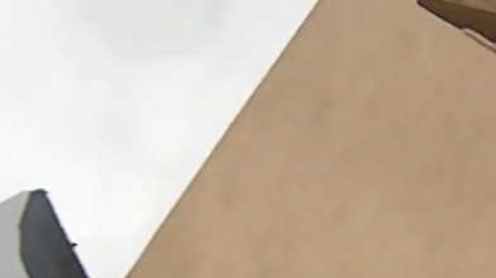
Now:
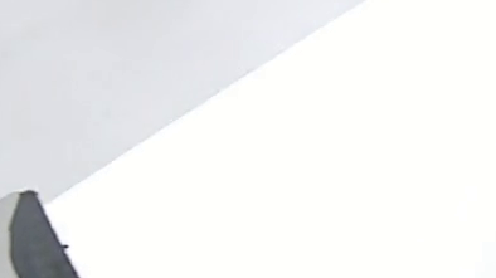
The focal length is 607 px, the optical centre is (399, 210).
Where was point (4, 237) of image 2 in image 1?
on the gripper
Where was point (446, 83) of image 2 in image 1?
out of view
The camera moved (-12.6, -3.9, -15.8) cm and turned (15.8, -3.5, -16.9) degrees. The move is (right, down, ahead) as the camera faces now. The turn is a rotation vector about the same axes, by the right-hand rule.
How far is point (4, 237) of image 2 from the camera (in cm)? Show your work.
Same point in image 1: it moves with the camera, so can't triangulate
Depth by eye ~ 9.6 cm
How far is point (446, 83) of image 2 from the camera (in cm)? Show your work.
Same point in image 1: out of view, so can't triangulate
Depth by eye ~ 42.2 cm
